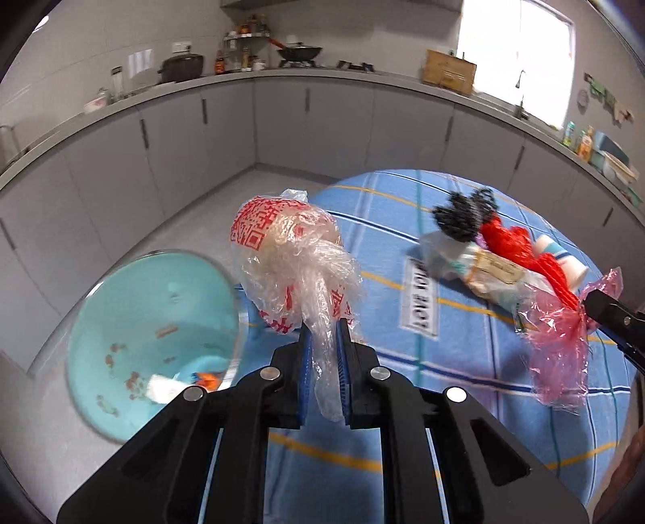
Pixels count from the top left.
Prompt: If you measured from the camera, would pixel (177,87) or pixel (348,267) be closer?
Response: pixel (348,267)

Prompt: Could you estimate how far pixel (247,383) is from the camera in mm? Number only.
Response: 69

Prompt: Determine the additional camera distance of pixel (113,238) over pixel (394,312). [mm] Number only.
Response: 654

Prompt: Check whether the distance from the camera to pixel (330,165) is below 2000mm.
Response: yep

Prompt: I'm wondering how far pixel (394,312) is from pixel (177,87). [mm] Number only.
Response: 1325

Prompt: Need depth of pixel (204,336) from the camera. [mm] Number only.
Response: 354

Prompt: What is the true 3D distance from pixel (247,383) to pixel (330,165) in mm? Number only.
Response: 1589

